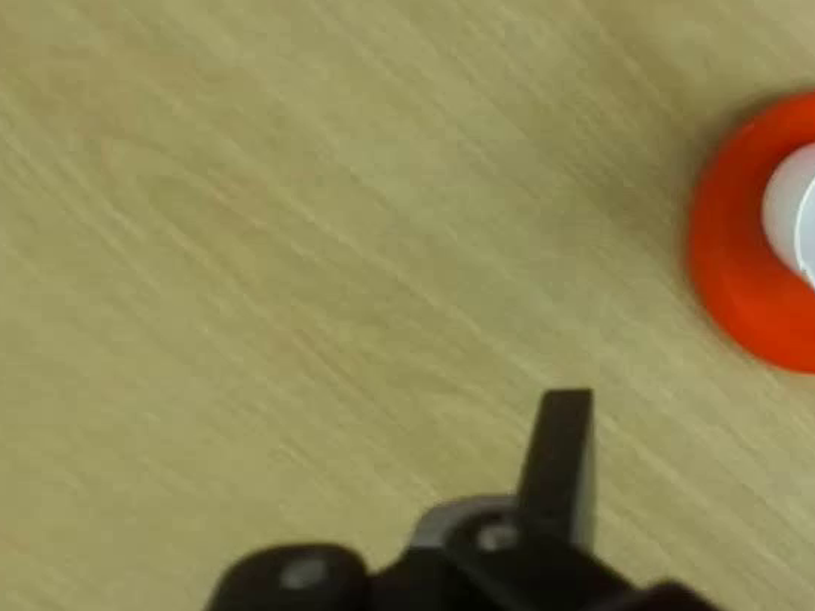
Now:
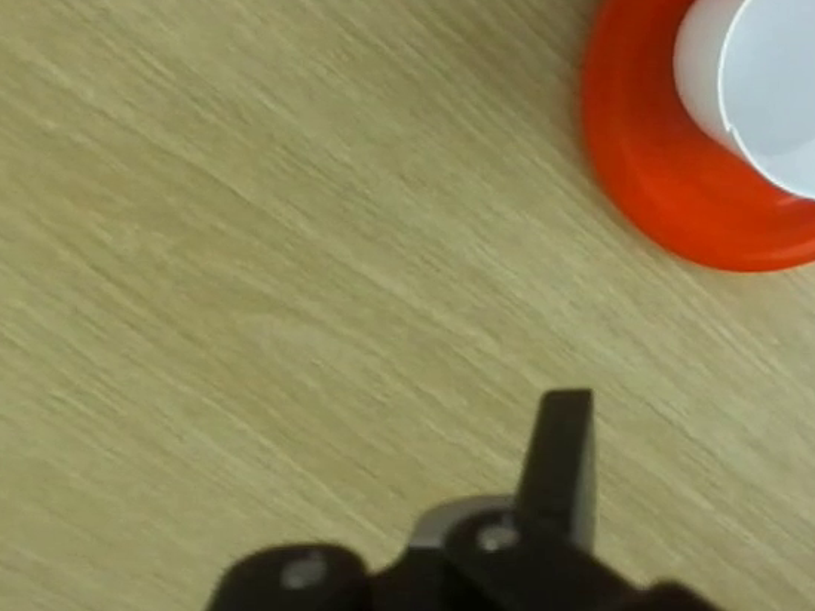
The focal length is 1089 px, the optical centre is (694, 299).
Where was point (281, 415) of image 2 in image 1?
[446, 476]
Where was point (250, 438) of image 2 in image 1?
[421, 493]
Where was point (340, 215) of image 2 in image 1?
[502, 321]
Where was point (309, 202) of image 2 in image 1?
[479, 310]
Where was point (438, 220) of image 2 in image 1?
[575, 326]
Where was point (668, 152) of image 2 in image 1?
[756, 278]
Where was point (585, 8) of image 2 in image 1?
[695, 167]
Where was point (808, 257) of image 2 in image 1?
out of view
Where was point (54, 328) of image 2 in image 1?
[285, 400]
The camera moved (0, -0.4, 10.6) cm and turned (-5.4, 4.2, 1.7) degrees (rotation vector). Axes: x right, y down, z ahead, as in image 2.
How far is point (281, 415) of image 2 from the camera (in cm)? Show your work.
Match in image 1: (446, 476)
Lens distortion: small
Corrected for the turn = (446, 476) rotated by (5.4, -4.2, -1.7) degrees = (368, 383)
Parallax in x = 368 − 281 = 87 px
Pixels from centre = 368 − 694 = -326 px
Depth = (focal length × move right − pixels from centre × move ahead) / parallax = (1089 × 0 − (-326) × 10.6) / 87 = (0 − (-3455.6)) / 87 = 3455.6 / 87 = 39.7 cm
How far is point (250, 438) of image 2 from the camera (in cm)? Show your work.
Match in image 1: (421, 493)
Lens distortion: small
Corrected for the turn = (421, 493) rotated by (5.4, -4.2, -1.7) degrees = (343, 401)
Parallax in x = 343 − 250 = 93 px
Pixels from centre = 343 − 694 = -351 px
Depth = (focal length × move right − pixels from centre × move ahead) / parallax = (1089 × 0 − (-351) × 10.6) / 93 = (0 − (-3720.6)) / 93 = 3720.6 / 93 = 40.0 cm
